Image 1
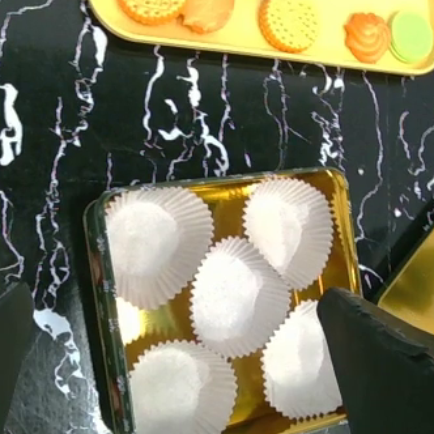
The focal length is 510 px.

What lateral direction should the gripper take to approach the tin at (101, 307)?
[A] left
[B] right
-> [A]
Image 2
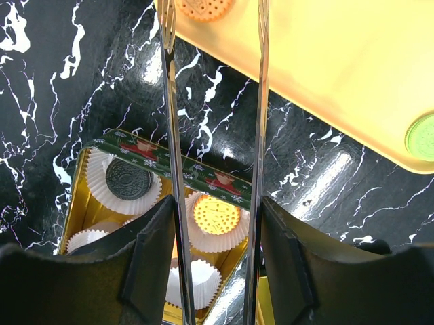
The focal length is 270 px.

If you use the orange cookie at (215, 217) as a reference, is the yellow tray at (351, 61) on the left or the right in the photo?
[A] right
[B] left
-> [A]
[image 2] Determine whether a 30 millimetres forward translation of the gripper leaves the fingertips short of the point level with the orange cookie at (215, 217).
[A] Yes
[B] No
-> [A]
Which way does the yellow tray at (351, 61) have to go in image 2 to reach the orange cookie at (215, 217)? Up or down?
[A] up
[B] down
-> [B]
